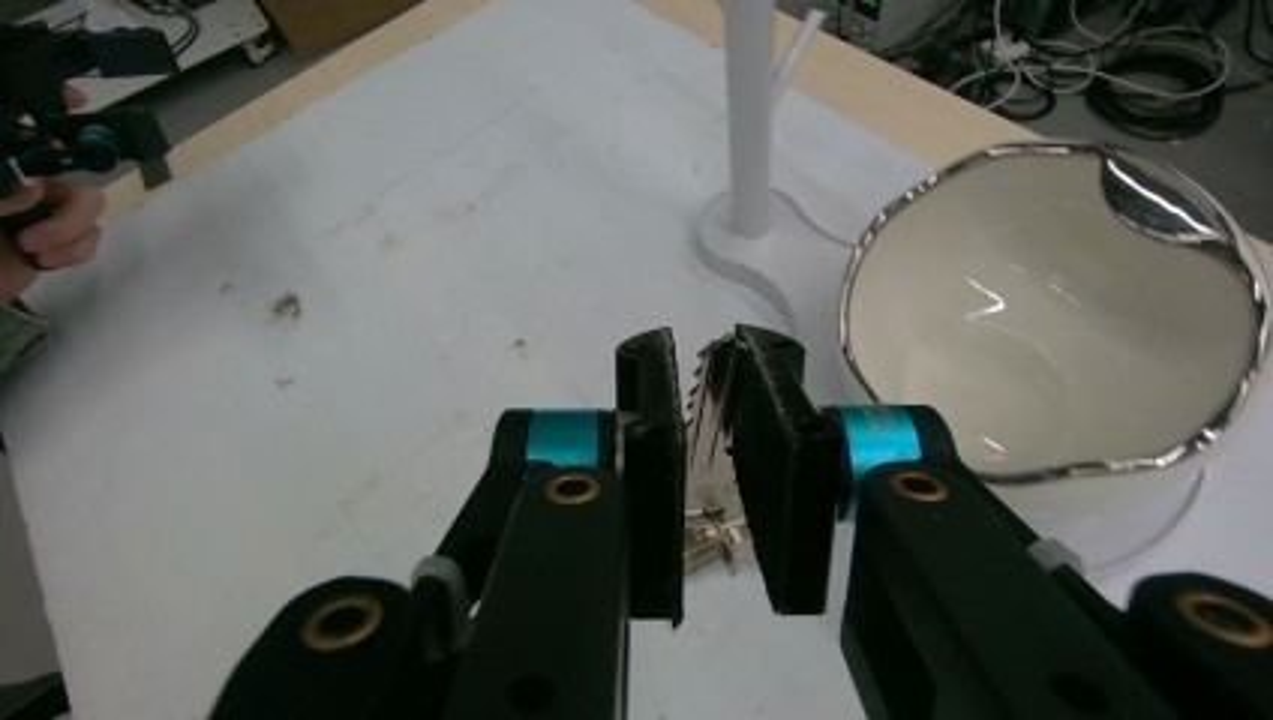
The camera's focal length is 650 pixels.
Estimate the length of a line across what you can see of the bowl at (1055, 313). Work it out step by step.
Physical size: about 12.5 cm
Opposite edges: (906, 195), (1220, 436)
Size in the image = sqrt((1220 - 906)^2 + (436 - 195)^2) = 396 px
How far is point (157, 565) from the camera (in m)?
0.320
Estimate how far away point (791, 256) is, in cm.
33.8
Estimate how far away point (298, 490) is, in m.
0.329
